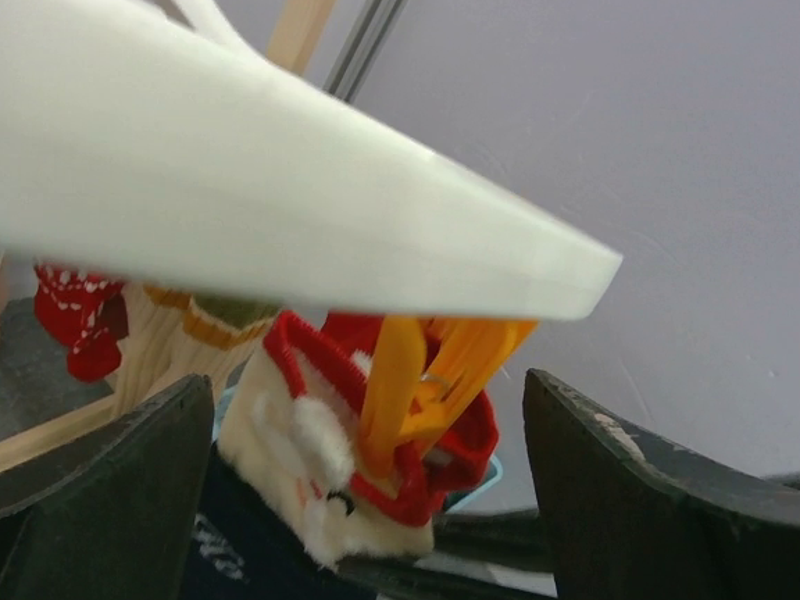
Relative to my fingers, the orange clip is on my right.
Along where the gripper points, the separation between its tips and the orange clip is 0.021 metres.
